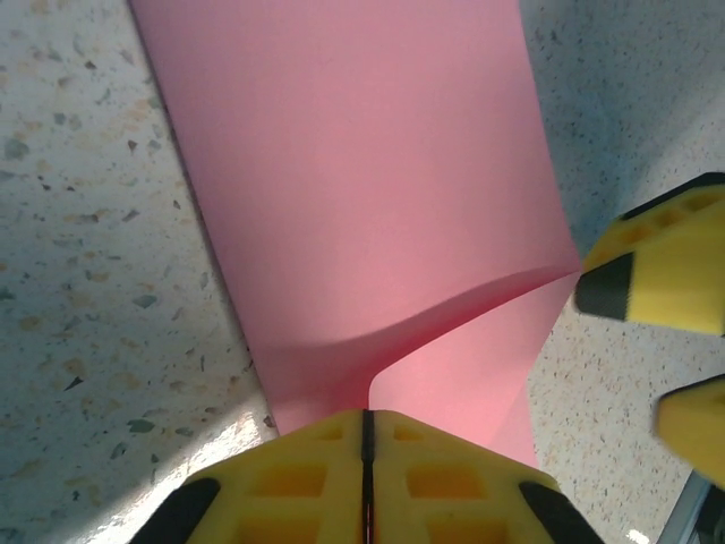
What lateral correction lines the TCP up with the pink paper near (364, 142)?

0.2cm to the left

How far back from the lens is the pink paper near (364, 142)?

around 12.0cm

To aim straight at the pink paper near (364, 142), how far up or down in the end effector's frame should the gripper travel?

5.0cm up

